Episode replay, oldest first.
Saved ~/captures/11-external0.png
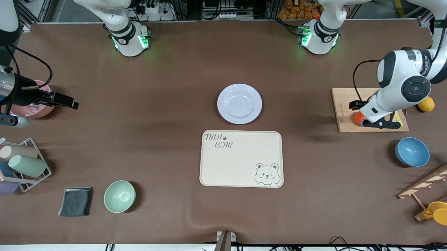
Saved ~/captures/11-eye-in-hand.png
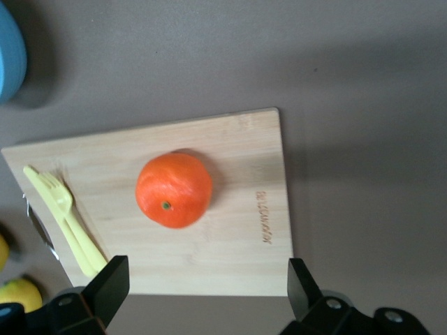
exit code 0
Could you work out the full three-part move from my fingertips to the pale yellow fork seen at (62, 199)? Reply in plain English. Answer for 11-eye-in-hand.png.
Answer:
I'd say 19.2 centimeters left, 1.2 centimeters up and 16.9 centimeters forward.
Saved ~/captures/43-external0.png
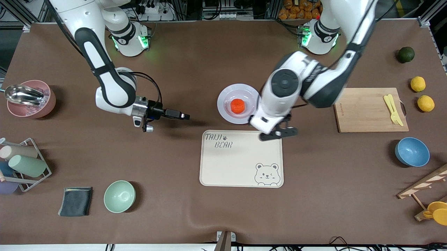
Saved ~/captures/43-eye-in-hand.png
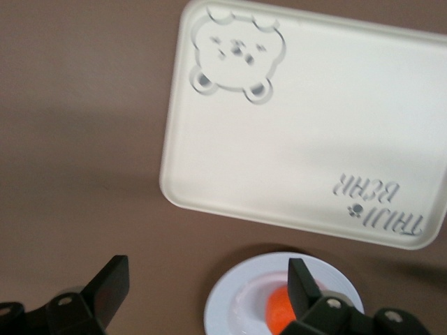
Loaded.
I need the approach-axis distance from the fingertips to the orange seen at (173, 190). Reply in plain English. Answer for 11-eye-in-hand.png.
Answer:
About 7.9 centimeters.
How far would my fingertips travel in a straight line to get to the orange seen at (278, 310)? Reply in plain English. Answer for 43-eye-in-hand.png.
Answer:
It measures 24.1 centimeters.
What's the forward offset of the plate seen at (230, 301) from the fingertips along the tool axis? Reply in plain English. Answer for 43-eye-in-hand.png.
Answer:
20.9 centimeters in the pointing direction.
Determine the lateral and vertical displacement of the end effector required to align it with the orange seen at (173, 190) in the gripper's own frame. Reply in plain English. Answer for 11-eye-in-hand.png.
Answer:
Slide 3.6 centimeters left and 3.8 centimeters up.
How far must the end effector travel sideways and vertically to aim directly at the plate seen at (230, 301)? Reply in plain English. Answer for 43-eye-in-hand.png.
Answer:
I'd say 1.7 centimeters right and 14.3 centimeters down.
